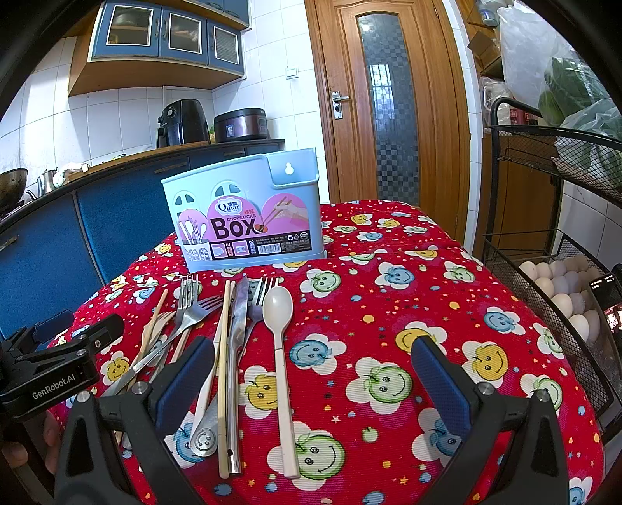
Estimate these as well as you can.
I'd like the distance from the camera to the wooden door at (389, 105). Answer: Depth: 106.3 cm.
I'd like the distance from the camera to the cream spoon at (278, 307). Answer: Depth: 20.5 cm.
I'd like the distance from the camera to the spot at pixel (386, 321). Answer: Depth: 17.5 cm.
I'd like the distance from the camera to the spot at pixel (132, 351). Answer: Depth: 17.0 cm.
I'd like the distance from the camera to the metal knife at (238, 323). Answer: Depth: 18.5 cm.
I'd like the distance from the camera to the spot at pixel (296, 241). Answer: Depth: 26.6 cm.
